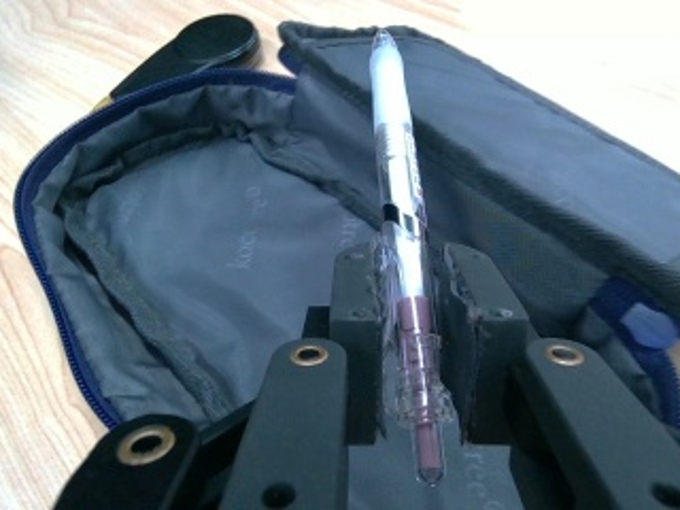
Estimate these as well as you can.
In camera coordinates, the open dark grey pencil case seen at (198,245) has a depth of 7.2in.
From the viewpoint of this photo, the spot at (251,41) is 10.3in away.
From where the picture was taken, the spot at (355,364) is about 2.9in away.
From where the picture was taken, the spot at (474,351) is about 2.9in away.
